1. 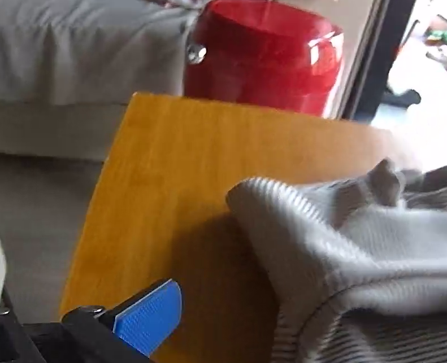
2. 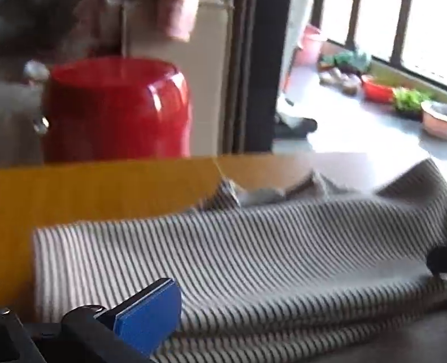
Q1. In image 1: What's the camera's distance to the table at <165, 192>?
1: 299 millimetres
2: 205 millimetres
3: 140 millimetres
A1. 1: 299 millimetres

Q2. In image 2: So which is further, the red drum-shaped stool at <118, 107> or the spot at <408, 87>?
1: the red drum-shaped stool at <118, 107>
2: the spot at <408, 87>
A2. 2: the spot at <408, 87>

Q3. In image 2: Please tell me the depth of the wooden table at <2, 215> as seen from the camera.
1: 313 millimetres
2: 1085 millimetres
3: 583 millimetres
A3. 1: 313 millimetres

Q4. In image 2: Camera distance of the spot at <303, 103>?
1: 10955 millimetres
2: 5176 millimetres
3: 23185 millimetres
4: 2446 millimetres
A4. 4: 2446 millimetres

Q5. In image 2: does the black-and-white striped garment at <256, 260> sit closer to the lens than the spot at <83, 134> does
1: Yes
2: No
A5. 1: Yes

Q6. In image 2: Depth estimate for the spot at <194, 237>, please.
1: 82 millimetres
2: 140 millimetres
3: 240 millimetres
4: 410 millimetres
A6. 3: 240 millimetres

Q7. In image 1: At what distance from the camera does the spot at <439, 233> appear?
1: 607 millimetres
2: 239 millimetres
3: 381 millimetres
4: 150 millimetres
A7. 2: 239 millimetres

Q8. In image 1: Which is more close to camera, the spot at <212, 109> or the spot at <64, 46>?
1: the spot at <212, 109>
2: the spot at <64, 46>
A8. 1: the spot at <212, 109>

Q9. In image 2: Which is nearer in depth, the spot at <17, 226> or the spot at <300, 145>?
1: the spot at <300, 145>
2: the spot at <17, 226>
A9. 2: the spot at <17, 226>

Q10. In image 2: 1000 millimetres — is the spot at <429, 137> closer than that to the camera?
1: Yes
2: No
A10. 2: No

